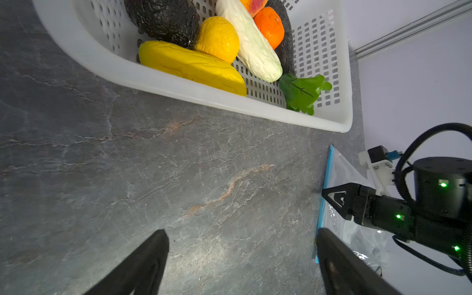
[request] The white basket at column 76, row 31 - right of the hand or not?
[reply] Nope.
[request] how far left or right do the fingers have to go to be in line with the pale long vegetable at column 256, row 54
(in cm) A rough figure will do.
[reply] Around 3 centimetres right.
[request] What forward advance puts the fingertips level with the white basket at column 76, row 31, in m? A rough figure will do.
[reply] 0.03 metres from the fingertips.
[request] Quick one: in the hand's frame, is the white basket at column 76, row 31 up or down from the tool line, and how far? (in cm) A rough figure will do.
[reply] Move 10 centimetres up.
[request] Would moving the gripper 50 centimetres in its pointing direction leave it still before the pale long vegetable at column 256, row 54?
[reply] Nope.
